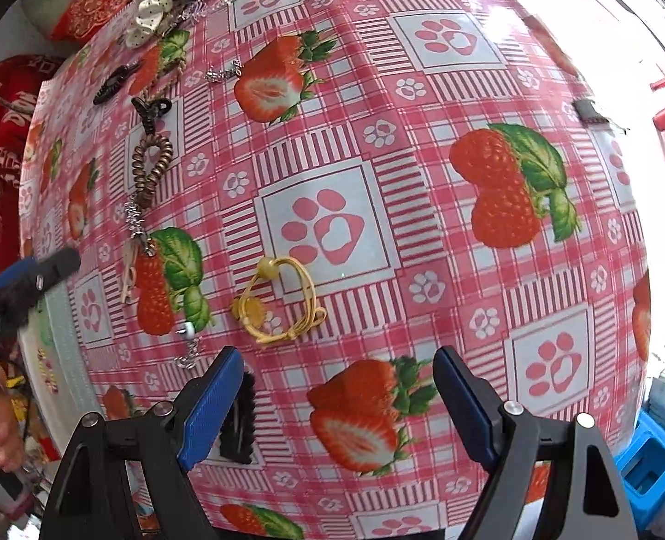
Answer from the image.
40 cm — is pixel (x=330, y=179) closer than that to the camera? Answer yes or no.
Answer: Yes
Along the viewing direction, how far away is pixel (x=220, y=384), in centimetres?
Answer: About 8.7 cm.
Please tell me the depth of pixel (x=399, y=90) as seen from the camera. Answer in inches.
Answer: That's 5.9 in.
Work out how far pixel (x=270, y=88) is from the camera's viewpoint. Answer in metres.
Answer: 0.168 m from the camera.
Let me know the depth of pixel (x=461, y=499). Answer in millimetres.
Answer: It's roughly 144 mm from the lens.
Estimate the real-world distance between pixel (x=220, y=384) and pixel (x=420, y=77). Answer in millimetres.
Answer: My estimate is 201 mm.
